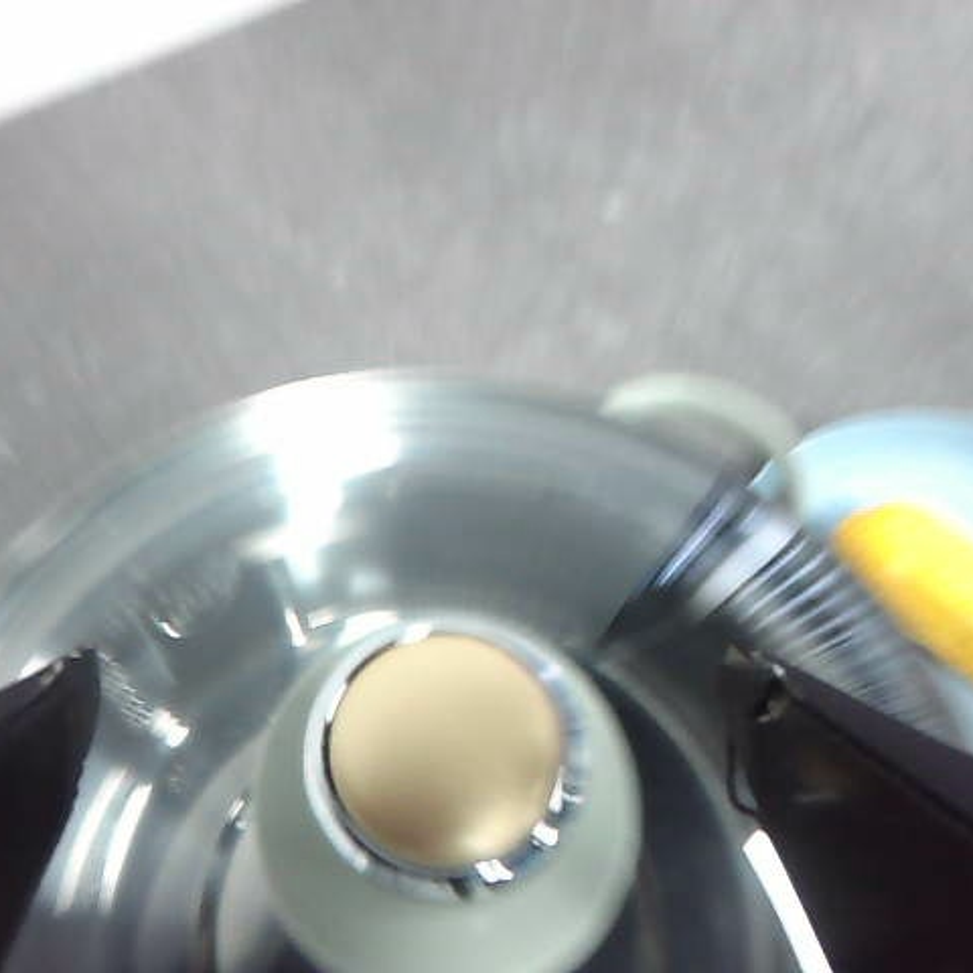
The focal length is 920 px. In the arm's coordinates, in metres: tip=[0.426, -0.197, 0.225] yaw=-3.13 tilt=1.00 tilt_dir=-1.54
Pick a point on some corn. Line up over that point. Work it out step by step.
Corn: at (961, 599)
Going straight down, the gripper lands at: (417, 743)
Error right in the image ≈ 0.196 m
Error up in the image ≈ 0.115 m
Image right, in the arm's axes = (cos(yaw), sin(yaw)) = (cos(-3.13), sin(-3.13)) = (-1.000, -0.012)
Image up, in the arm's axes = (-sin(yaw), cos(yaw)) = (0.012, -1.000)
Move = error right × image right + error up × image up = 0.196 × (-1.000, -0.012) + 0.115 × (0.012, -1.000) = (-0.195, -0.117) m
New position = tip + move = (0.426, -0.197) + (-0.195, -0.117) = (0.231, -0.314) m
Distance to move = √((-0.195)² + (-0.117)²) = 0.227 m
Lined up before moving (within 0.02 m)? 0.227 ≥ 0.02, so no
